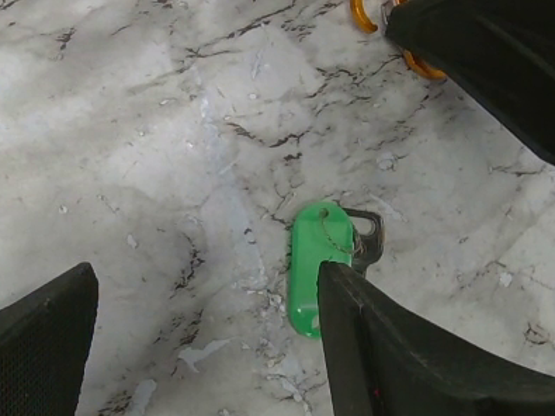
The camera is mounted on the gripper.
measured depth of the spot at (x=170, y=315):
181 millimeters
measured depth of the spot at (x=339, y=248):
195 millimeters
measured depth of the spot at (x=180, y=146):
182 millimeters
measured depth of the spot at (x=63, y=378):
113 millimeters
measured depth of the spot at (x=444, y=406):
65 millimeters
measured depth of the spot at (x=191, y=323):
183 millimeters
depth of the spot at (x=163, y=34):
179 millimeters
